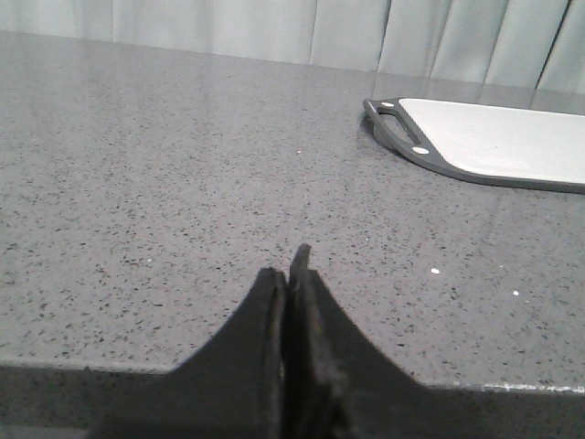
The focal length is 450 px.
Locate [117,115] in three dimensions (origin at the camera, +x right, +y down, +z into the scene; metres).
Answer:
(-0.169, -0.080, 0.433)

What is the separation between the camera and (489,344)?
0.211m

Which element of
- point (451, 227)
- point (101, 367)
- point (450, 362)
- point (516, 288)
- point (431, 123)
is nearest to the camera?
point (101, 367)

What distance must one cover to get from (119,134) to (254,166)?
12.6 cm

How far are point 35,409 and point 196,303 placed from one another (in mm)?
74

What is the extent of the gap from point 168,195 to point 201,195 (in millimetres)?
22

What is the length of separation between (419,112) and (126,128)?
1.078ft

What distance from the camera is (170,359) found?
7.19 inches

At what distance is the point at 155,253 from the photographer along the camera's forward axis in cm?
24.4

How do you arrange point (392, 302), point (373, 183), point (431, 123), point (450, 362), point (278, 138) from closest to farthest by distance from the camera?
point (450, 362) → point (392, 302) → point (373, 183) → point (278, 138) → point (431, 123)

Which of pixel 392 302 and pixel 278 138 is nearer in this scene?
pixel 392 302

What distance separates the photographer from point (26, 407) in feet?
0.581

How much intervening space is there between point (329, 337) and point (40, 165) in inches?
12.10

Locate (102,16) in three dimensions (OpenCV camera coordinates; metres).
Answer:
(-0.300, -0.288, 0.712)

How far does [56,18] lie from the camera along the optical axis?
712 millimetres

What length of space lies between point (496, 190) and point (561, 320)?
0.522 ft

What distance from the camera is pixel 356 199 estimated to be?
32.9 cm

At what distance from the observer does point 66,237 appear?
24.9 centimetres

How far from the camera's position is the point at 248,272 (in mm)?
238

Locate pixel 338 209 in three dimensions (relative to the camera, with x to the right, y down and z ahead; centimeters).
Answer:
(3.2, 0.7, 31.2)

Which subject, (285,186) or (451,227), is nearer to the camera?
(451,227)

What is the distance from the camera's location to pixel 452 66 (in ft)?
2.519

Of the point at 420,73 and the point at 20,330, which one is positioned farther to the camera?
the point at 420,73
